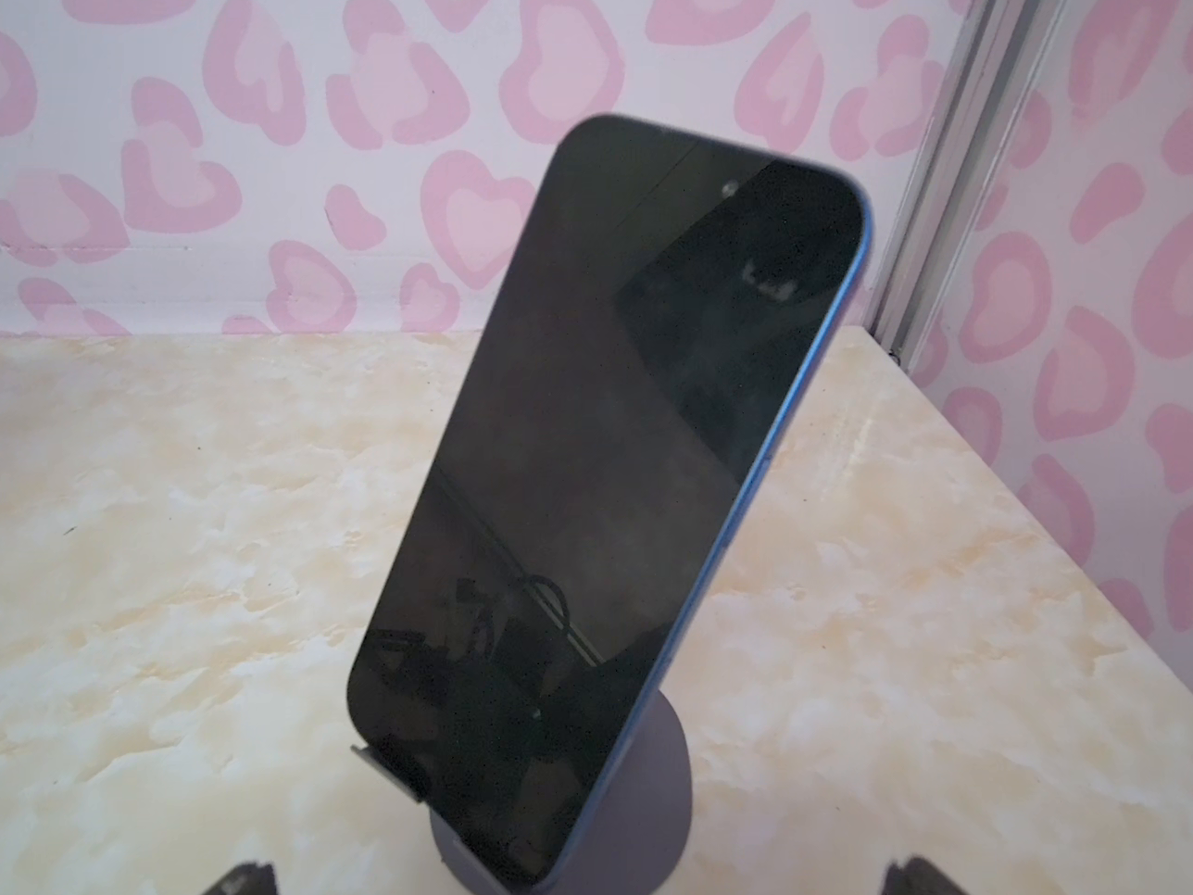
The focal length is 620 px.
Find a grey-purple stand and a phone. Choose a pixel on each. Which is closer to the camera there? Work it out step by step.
Grey-purple stand: at (621, 862), depth ≈ 18.1 cm
Phone: at (689, 252), depth ≈ 12.1 cm
Comparison: 12.1 < 18.1
Answer: phone
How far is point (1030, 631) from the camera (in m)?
0.25
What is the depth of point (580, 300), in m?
0.13
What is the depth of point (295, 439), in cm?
31.9
